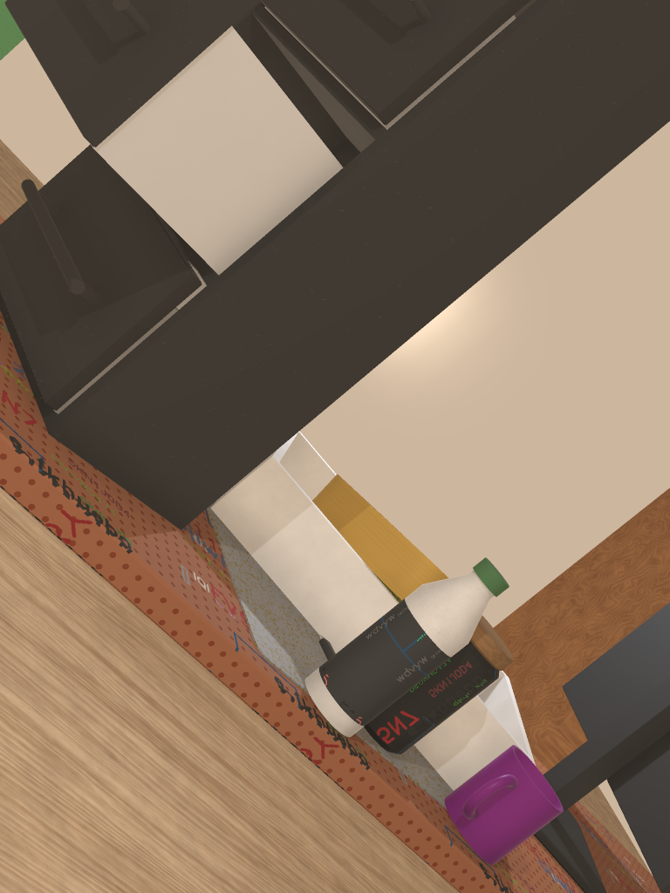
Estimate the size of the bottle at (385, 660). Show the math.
True size: about 17.9 cm
Opposite edges: (321, 713), (498, 571)
Size in pixels = sqrt((498 - 321)^2 + (713 - 571)^2) = 227 px
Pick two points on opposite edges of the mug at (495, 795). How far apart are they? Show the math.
True size: about 7.0 cm
Opposite edges: (477, 772), (528, 838)
Size in pixels = sqrt((528 - 477)^2 + (838 - 772)^2) = 83 px
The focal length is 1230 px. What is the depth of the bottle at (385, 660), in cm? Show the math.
Distance from the camera = focal length * true size / size in pixels = 1230 * 17.9 / 227 = 97.0 cm
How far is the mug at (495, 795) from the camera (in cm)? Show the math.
Distance from the camera = focal length * true size / size in pixels = 1230 * 7.0 / 83 = 103.7 cm
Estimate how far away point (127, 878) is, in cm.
185.2
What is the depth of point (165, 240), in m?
0.916
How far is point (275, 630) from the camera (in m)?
1.026
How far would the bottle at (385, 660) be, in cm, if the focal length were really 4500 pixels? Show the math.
Distance from the camera = focal length * true size / size in pixels = 4500 * 17.9 / 227 = 354.8 cm
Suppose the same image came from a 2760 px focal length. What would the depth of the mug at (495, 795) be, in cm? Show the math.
Distance from the camera = focal length * true size / size in pixels = 2760 * 7.0 / 83 = 232.8 cm
